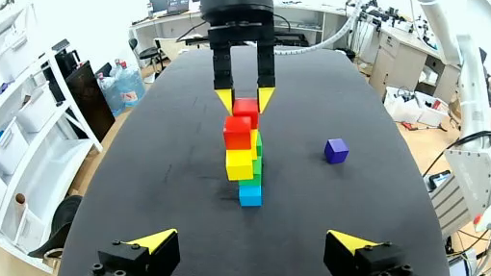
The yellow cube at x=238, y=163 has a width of 3.0 cm.
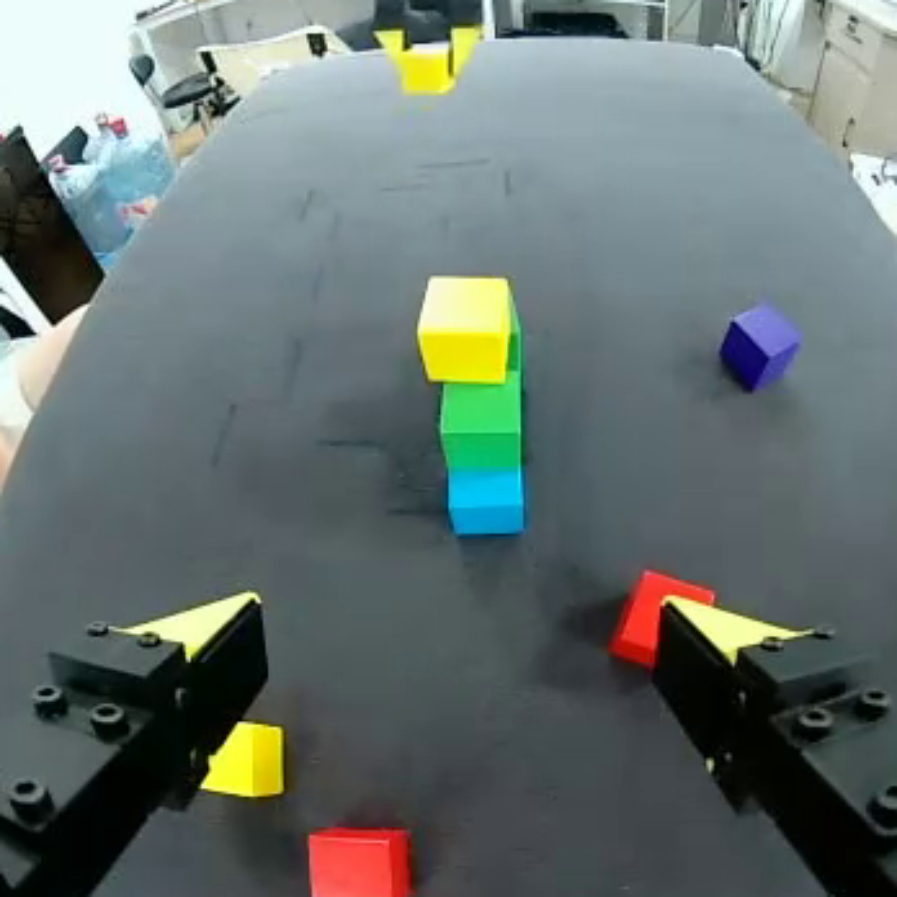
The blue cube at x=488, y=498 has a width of 3.0 cm.
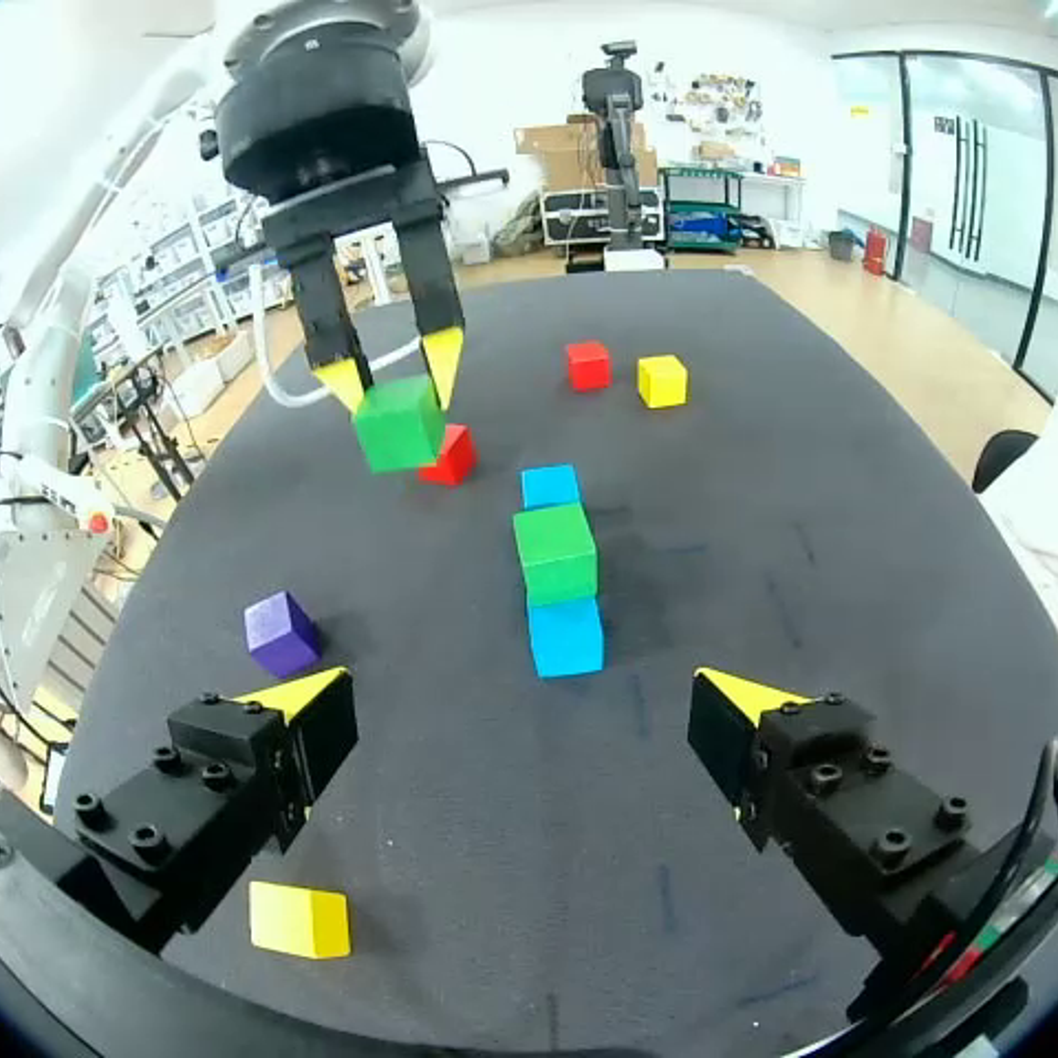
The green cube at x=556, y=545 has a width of 2.9 cm.
